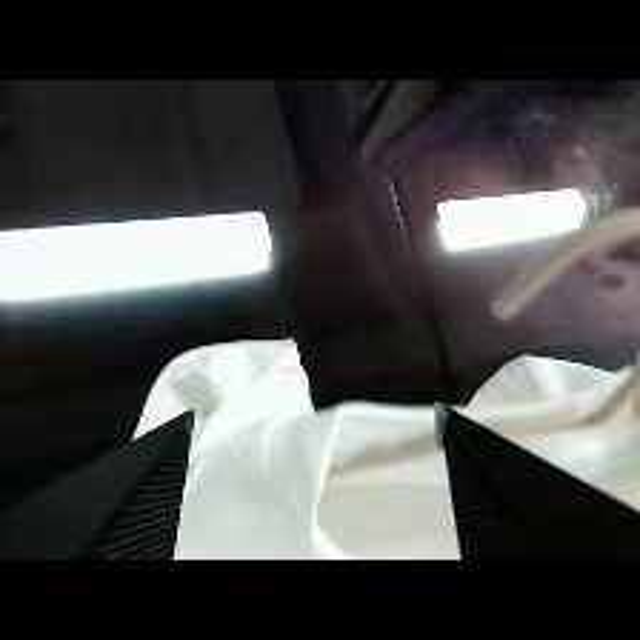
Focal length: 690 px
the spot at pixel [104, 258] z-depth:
20 in
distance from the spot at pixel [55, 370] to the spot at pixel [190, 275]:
5 in
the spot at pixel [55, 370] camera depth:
19 in
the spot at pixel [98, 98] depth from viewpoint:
21 in
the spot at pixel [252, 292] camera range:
21 in
